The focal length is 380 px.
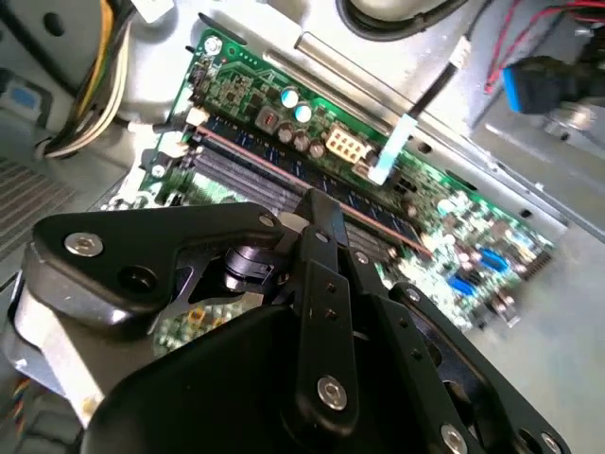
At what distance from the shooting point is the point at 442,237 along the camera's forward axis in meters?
0.234

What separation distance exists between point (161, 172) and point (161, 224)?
131 mm

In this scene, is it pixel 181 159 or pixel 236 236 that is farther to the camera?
pixel 181 159

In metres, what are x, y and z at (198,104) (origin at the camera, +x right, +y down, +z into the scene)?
(-0.051, -0.060, 0.185)

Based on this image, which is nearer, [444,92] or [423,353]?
[423,353]

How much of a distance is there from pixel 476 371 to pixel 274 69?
0.157 m

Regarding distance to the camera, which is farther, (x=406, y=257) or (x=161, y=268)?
(x=406, y=257)

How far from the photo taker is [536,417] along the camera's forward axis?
86 mm

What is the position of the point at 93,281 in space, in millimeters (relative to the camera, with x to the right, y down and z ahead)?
(-36, 9, 64)

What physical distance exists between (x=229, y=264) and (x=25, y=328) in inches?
1.93

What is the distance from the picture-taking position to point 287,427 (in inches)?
2.37

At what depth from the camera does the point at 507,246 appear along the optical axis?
0.782 feet

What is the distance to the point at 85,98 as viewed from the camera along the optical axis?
0.185 meters

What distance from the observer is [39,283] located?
0.065 m

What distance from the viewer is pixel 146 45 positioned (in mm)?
186

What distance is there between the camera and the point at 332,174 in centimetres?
20.8

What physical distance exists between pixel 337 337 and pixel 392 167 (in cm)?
14.2

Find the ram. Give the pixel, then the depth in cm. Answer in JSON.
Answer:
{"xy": [256, 159], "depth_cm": 17.6}
